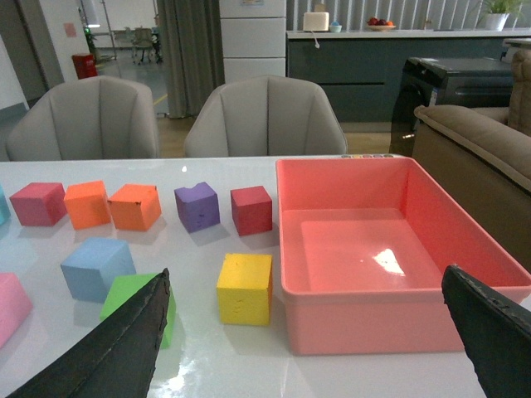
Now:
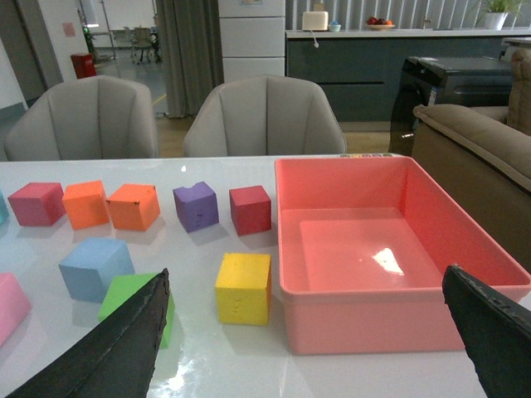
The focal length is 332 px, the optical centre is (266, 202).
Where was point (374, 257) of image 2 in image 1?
[375, 258]
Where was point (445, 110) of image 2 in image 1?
[446, 111]
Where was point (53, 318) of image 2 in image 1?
[55, 318]
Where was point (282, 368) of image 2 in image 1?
[283, 368]
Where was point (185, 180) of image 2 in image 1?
[186, 180]
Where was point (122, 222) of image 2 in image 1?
[123, 222]
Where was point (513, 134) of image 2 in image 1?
[514, 135]
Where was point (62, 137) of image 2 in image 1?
[63, 137]
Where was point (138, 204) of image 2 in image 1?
[139, 204]
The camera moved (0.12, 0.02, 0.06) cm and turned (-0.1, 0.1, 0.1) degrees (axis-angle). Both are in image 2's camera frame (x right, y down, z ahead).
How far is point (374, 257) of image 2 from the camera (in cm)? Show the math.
Match in image 1: (375, 258)
Lens distortion: small
Without the rotation = (375, 258) rotated by (0.1, -0.1, -0.1) degrees = (374, 257)
Parallax in x = 374 - 374 = 0 px, too small to triangulate
Depth: about 50.8 cm
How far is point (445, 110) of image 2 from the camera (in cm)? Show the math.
Match in image 1: (446, 111)
Lens distortion: small
Without the rotation = (446, 111) rotated by (0.1, -0.1, -0.1) degrees = (445, 110)
Parallax in x = 445 - 445 = 0 px, too small to triangulate
Depth: about 151.9 cm
